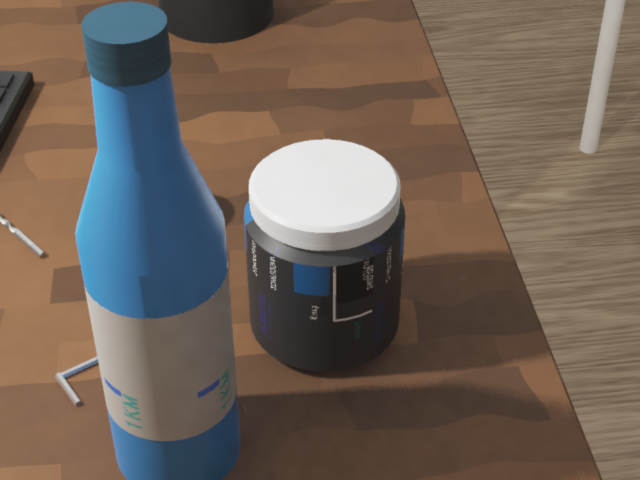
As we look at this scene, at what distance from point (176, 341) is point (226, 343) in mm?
32

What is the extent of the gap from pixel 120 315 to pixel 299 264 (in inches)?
4.26

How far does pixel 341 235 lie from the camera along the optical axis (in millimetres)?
522

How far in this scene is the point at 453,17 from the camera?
7.187 ft

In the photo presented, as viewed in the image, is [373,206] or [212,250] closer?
[212,250]

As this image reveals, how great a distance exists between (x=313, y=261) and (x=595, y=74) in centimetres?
132.8

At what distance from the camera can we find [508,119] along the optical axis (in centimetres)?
192.2

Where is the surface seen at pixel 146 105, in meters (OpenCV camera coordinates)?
(-0.062, -0.048, 0.404)

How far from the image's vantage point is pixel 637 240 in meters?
1.677

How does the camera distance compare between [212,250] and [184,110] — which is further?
[184,110]

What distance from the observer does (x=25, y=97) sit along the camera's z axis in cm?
77.2

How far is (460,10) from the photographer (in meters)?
2.212

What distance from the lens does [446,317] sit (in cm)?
61.4

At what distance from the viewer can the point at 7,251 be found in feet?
2.154

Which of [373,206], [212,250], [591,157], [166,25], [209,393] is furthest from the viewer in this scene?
[591,157]

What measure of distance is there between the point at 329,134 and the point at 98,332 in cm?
31.3

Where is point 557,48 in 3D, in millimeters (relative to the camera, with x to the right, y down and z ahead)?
(443, -357, 2101)

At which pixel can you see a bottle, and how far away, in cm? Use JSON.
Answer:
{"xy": [154, 263], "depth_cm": 43.3}
